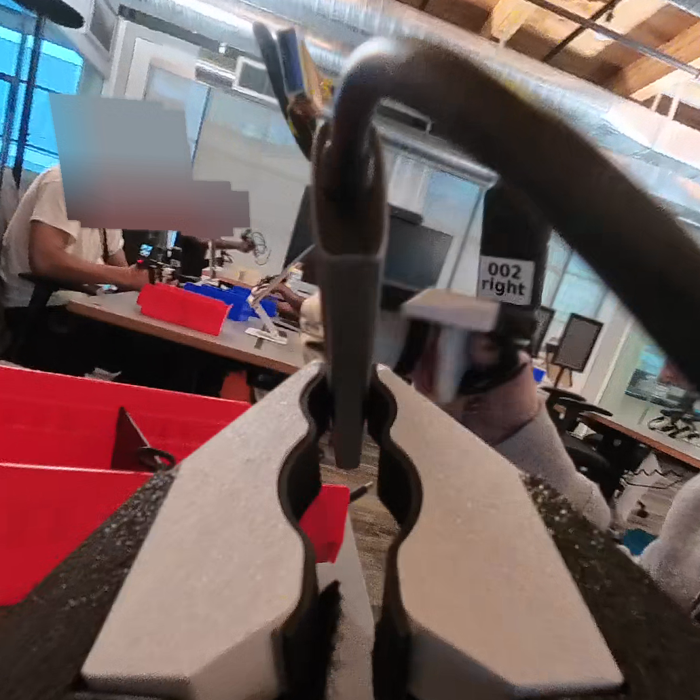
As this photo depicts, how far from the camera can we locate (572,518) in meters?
0.083

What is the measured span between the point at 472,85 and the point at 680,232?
2.3cm

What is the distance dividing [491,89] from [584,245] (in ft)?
0.055

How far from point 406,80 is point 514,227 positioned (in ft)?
1.106

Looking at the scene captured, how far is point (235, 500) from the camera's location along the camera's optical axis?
0.284ft

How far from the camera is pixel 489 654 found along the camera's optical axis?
0.062m

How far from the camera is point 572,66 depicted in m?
5.352

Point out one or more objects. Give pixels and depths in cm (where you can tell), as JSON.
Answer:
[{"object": "red plastic bin", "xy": [36, 484], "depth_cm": 30.8}, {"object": "thick black cable", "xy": [650, 265]}]

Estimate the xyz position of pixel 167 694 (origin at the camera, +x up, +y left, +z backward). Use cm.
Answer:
(-4.0, 2.1, -5.7)

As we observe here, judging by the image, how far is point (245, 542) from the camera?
78 millimetres

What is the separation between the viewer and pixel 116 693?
0.057 m

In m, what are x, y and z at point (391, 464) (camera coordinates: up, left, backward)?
(-0.023, -0.008, -0.101)

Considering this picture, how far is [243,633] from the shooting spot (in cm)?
6.4

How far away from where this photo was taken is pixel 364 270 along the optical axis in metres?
0.092
